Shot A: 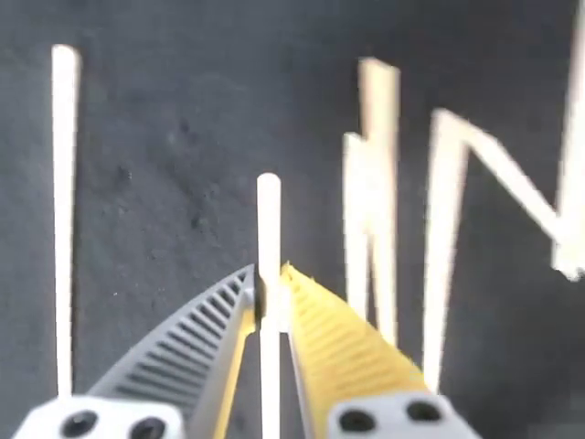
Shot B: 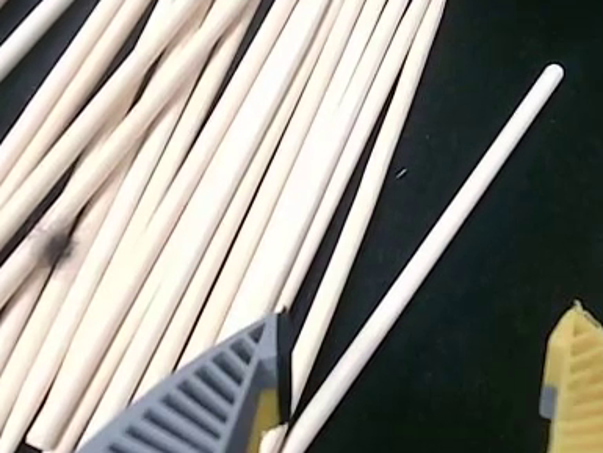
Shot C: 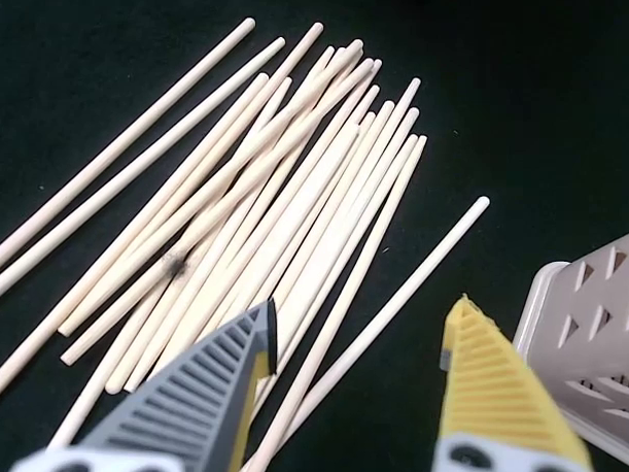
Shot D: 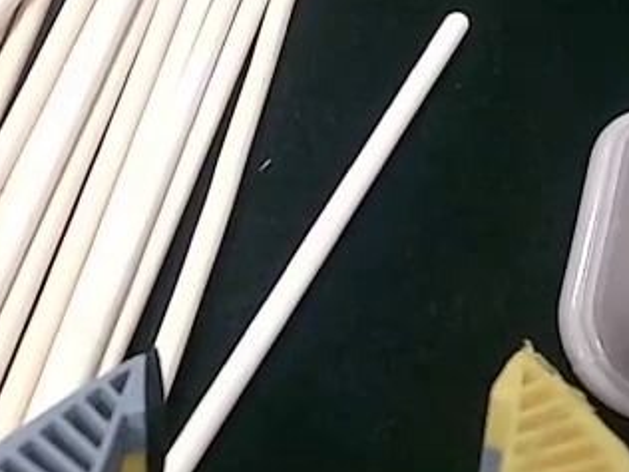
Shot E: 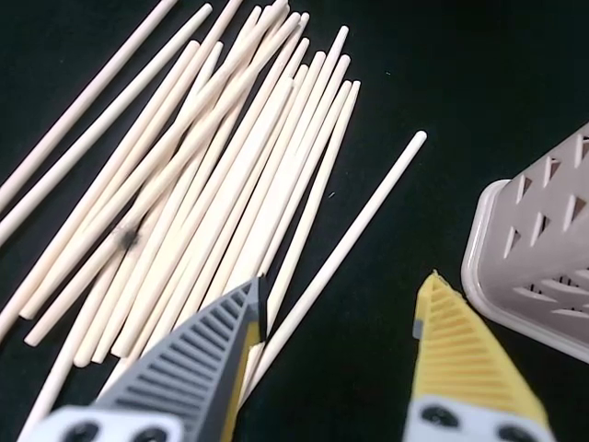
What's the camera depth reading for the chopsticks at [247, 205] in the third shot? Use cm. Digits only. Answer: 20.4
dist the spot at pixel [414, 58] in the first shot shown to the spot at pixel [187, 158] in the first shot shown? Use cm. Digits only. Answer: 9.2
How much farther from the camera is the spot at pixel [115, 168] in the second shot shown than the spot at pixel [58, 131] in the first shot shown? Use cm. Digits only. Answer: 2.7
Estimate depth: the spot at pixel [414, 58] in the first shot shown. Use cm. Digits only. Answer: 14.6
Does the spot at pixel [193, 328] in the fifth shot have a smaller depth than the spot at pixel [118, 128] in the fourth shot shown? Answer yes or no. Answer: yes
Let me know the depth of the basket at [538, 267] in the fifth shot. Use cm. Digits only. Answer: 14.4
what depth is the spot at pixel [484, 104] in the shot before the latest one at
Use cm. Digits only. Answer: 20.8
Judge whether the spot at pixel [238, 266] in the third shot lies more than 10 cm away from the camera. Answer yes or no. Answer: yes
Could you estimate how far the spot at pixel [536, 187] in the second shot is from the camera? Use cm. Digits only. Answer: 19.7
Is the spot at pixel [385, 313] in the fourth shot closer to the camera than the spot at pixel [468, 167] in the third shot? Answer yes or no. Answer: yes
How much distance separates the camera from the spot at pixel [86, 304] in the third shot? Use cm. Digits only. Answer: 17.3
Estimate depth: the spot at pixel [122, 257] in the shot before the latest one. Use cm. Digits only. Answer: 17.4
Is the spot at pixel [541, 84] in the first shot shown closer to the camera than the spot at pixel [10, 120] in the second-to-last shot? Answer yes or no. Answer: yes
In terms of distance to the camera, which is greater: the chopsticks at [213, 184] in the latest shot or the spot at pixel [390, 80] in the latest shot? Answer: spot at pixel [390, 80] in the latest shot
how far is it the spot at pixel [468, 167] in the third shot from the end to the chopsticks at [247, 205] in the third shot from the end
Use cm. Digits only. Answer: 11.3
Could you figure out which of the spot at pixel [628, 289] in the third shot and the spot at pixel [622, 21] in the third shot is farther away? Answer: spot at pixel [622, 21] in the third shot
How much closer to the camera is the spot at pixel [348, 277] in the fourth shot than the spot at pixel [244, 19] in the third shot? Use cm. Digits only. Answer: 5.4
